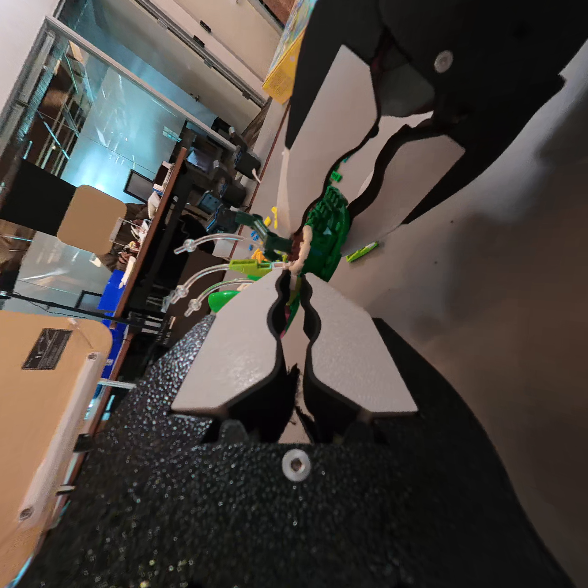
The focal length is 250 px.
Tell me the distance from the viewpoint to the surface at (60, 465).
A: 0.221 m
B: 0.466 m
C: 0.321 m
C
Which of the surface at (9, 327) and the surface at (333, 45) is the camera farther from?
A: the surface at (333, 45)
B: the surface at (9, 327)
B
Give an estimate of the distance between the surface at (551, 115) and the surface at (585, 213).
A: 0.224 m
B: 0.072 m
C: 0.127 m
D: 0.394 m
B
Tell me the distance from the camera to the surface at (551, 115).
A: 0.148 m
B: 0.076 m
A
